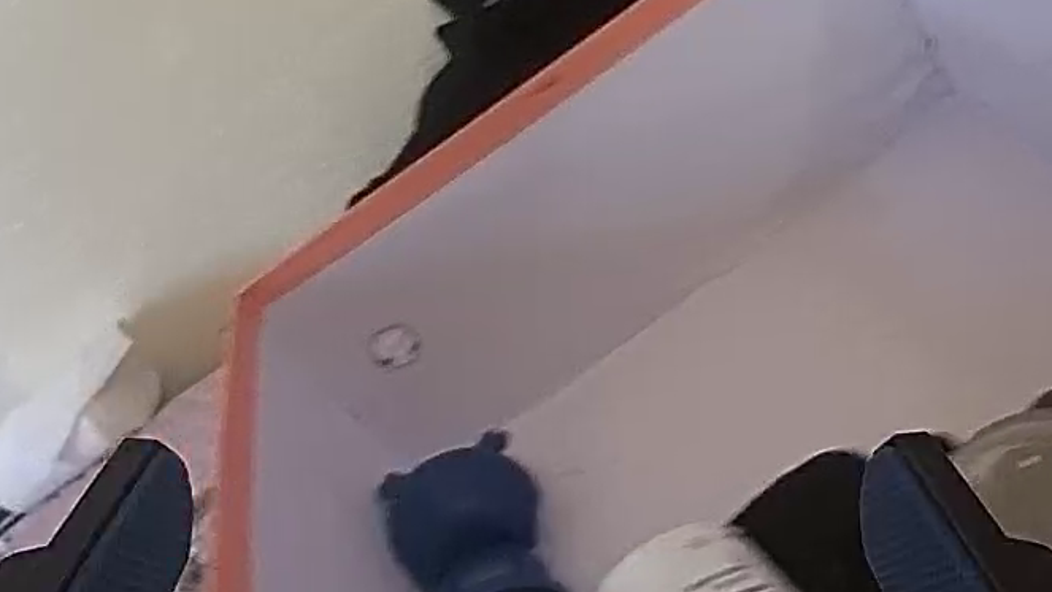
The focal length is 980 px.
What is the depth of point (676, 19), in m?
0.38
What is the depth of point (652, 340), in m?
0.42
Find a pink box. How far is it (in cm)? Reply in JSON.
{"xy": [940, 145], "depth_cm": 40.5}
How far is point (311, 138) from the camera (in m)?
0.76
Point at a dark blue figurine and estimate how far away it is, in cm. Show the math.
Location: (464, 516)
Edge pixels: (408, 571), (539, 525)
Apparent size = √((539 - 408)² + (571 - 525)²) = 139 px
True size ≈ 5.3 cm
Depth = focal length · true size / apparent size = 980 · 5.3 / 139 = 37.4 cm
